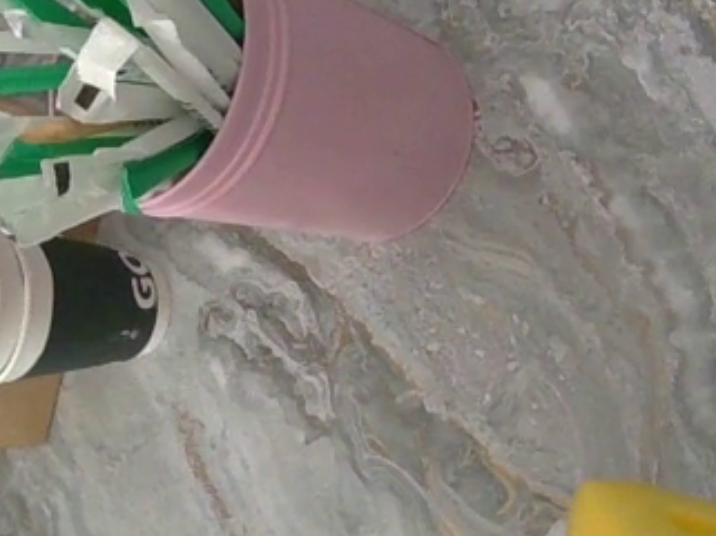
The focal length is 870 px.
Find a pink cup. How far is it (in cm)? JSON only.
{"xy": [351, 123], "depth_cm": 32.5}
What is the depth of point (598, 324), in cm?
34.9
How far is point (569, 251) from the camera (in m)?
0.36
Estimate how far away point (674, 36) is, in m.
0.34
